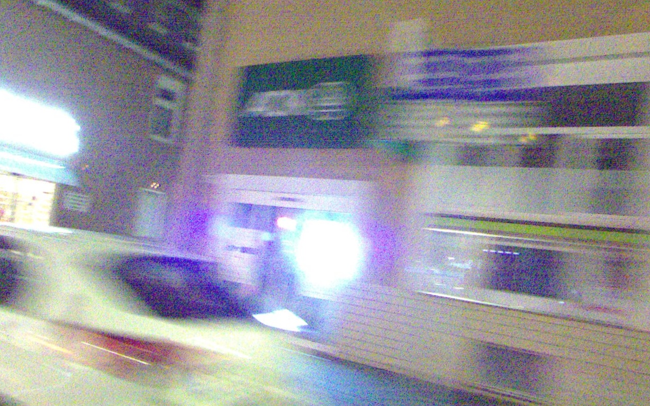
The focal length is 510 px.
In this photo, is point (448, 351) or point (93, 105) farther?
point (93, 105)

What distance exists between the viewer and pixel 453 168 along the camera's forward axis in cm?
777

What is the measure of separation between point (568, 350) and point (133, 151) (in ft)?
42.1

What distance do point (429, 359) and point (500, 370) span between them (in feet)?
3.05

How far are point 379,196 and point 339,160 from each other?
0.93 metres

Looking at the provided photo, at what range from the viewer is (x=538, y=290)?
6873mm

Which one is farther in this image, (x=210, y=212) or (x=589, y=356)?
(x=210, y=212)

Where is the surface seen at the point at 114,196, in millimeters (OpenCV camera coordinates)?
(-6315, -204, 14685)

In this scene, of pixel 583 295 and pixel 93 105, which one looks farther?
pixel 93 105

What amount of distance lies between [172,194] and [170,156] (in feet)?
3.85

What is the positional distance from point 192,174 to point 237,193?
106cm

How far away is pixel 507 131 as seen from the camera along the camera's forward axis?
13.2ft

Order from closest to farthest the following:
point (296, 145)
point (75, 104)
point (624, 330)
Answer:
point (624, 330)
point (296, 145)
point (75, 104)

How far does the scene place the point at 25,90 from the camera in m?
12.5

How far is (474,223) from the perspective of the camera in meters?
7.27

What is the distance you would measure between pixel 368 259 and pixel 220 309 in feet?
15.0

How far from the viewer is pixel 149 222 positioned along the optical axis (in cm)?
1584

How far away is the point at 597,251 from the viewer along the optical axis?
6705mm

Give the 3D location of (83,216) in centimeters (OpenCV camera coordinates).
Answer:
(-690, 33, 1386)

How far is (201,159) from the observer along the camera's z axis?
980cm

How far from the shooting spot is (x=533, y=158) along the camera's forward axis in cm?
1115

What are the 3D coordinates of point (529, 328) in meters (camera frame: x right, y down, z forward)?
(2.64, 1.58, 6.75)

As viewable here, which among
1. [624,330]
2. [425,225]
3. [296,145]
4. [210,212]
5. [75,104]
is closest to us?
[624,330]
